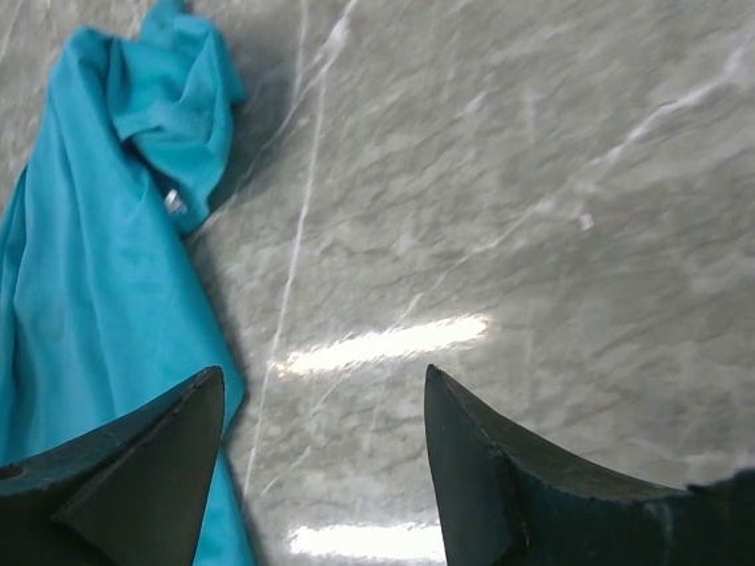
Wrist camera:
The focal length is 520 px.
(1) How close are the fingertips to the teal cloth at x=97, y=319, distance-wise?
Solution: about 27.1 cm
